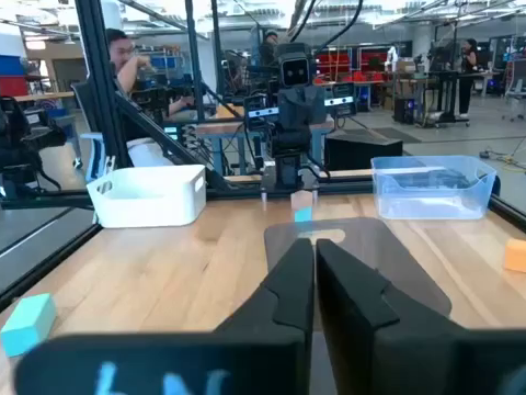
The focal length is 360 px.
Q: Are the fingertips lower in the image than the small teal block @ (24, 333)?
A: no
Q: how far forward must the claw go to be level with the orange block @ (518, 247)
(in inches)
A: 11.9in
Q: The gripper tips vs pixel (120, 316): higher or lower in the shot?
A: higher
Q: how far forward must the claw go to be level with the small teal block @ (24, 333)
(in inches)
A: 7.4in
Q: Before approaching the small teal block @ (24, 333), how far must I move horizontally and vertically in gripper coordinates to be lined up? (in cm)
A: left by 27.6cm and down by 19.9cm
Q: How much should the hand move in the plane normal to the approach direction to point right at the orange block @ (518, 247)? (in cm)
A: right by 28.8cm and down by 16.5cm
